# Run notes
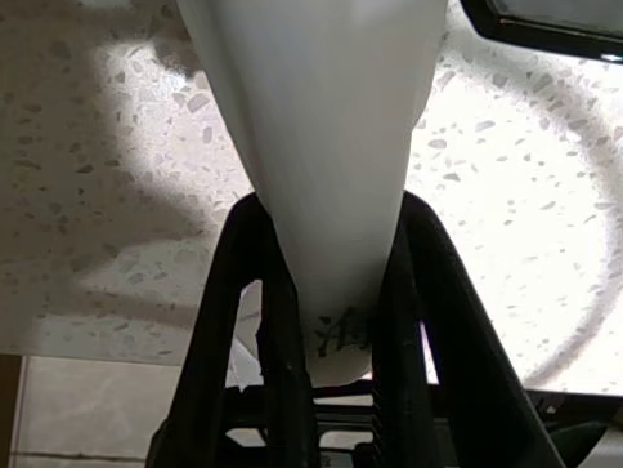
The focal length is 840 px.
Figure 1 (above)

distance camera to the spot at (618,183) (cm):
21.9
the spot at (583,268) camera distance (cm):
24.2
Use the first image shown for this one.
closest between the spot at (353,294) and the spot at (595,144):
spot at (353,294)
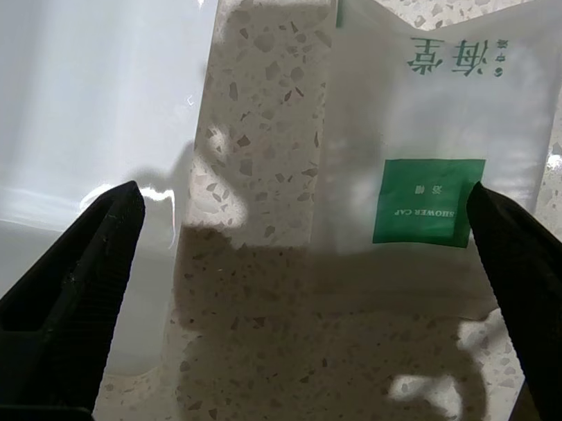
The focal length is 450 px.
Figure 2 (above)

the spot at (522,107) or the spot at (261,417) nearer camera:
spot at (522,107)
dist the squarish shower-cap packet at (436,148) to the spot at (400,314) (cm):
5.9
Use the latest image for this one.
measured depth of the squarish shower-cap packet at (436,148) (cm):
12.5
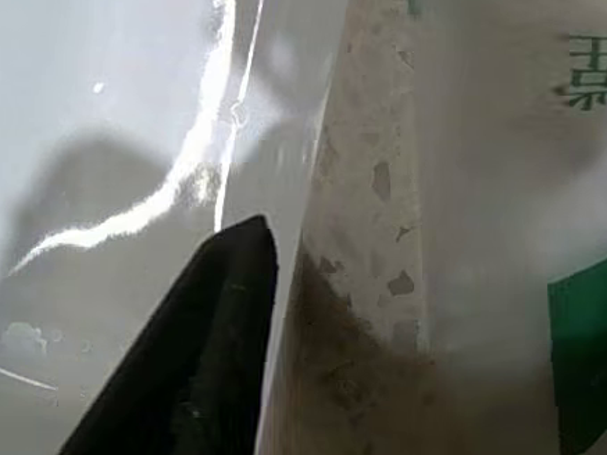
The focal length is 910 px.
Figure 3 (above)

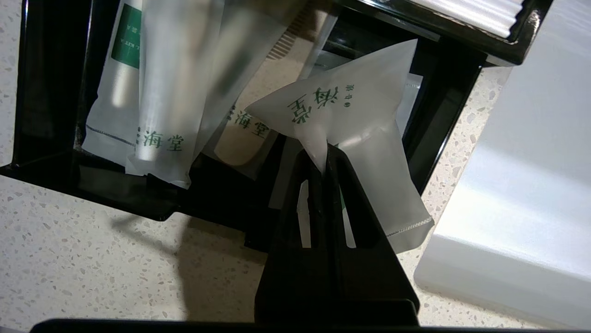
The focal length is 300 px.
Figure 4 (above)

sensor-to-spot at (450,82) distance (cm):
16.6
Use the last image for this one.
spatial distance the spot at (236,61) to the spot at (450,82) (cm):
12.1
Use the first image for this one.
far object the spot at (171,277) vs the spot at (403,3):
spot at (171,277)
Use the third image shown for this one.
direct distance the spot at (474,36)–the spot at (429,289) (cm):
3.5
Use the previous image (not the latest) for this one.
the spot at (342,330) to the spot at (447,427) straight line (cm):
2.1
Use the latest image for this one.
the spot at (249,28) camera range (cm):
16.6
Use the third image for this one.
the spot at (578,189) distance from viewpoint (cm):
12.1
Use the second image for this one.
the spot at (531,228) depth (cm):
10.7
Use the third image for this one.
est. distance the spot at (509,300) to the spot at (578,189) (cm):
1.8
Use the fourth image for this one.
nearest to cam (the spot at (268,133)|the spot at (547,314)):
spot at (268,133)
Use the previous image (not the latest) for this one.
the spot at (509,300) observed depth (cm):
12.5
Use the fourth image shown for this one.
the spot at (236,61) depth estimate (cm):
17.2
